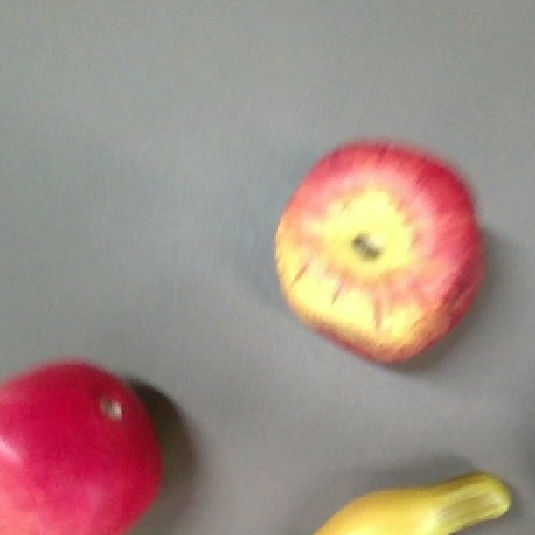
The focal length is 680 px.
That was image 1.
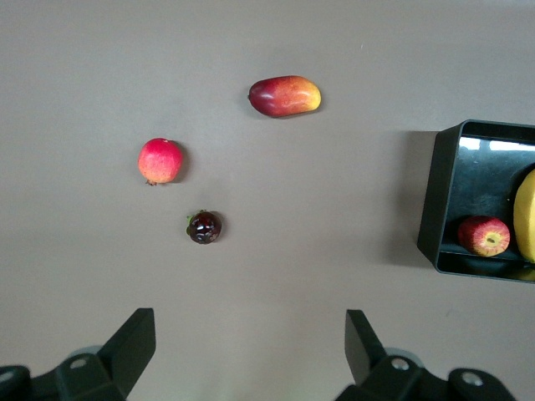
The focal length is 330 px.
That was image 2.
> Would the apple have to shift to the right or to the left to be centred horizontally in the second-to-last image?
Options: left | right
left
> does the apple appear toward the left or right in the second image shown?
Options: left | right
right
